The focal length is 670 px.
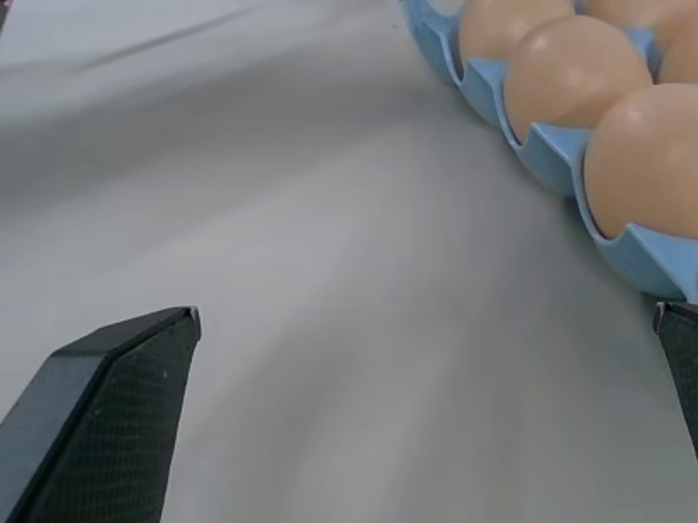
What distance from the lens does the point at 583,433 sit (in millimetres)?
144

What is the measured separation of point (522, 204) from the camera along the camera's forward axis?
212mm

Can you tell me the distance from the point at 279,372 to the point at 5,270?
9.5 centimetres

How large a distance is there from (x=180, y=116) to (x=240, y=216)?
0.077 metres

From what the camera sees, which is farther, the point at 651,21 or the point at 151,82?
the point at 151,82

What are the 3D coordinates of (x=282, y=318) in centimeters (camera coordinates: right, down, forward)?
(-1.7, 1.5, 18.0)

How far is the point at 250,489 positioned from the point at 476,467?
1.89 inches

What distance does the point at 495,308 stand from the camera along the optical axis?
0.176m

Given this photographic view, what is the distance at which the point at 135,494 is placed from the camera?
7.7cm

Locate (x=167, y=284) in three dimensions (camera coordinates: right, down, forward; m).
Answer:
(-0.051, 0.007, 0.193)

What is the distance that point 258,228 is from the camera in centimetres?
21.2

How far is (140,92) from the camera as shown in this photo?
291 mm

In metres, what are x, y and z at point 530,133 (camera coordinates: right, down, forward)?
(0.049, -0.035, 0.179)

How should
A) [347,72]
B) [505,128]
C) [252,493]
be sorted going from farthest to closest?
1. [347,72]
2. [505,128]
3. [252,493]

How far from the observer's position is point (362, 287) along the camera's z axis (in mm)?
187

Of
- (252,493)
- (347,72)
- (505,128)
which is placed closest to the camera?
(252,493)

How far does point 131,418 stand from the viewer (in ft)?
0.256

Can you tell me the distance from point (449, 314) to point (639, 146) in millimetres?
63

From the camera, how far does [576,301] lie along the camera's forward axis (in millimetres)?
176

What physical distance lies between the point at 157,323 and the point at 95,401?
0.077 feet

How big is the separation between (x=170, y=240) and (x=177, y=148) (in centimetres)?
5.6

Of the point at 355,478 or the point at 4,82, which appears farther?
the point at 4,82

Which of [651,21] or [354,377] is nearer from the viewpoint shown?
[354,377]
